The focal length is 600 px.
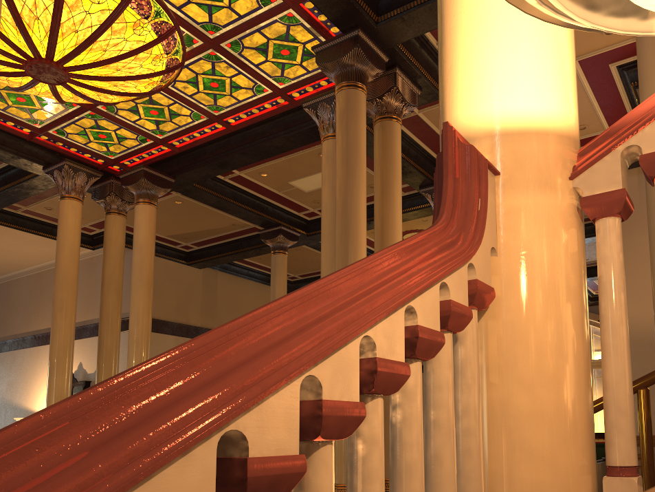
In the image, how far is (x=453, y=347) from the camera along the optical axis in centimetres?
122

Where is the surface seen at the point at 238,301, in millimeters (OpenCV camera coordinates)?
(-2510, 1585, 17342)

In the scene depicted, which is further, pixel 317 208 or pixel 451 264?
pixel 317 208

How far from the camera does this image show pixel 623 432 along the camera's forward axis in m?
1.19

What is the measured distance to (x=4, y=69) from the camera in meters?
7.66

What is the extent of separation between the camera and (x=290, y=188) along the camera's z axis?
12112 mm

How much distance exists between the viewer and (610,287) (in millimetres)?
1301

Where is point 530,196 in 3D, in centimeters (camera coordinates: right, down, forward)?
(46, -11, 136)

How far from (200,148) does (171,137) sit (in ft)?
1.64

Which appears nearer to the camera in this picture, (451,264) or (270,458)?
(270,458)

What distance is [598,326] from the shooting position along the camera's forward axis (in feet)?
67.3

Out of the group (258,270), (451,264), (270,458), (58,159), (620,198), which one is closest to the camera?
(270,458)

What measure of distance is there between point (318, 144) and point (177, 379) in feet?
32.6

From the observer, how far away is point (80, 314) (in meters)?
15.9

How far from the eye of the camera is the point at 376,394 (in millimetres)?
875

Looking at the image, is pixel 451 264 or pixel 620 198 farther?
pixel 620 198

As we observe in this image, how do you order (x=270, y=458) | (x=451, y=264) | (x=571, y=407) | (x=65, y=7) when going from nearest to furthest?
(x=270, y=458), (x=451, y=264), (x=571, y=407), (x=65, y=7)

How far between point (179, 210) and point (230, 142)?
3.60 metres

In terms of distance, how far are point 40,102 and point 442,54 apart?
353 inches

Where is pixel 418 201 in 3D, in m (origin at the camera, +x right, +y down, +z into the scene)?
(1.81, -0.86, 12.25)

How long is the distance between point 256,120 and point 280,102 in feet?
1.90

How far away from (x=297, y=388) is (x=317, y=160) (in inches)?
409

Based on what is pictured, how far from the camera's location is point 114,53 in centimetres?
745
